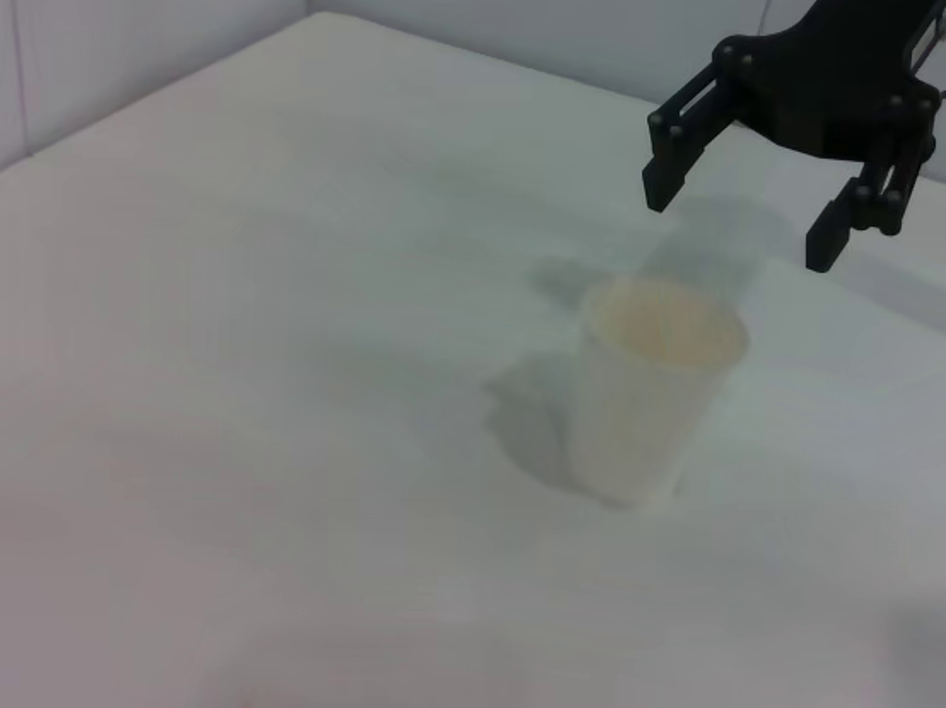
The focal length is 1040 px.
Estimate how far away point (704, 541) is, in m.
0.45
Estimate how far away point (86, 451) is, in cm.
42.2
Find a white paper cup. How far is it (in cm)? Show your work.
Location: (661, 343)
Edge pixels: (584, 488), (684, 286)
Size in pixels = √((684 − 584)² + (488 − 286)²) = 225 px
True size ≈ 10.0 cm
Distance = focal length × true size / size in pixels = 1040 × 10.0 / 225 = 46.2 cm
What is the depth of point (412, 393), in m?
0.50
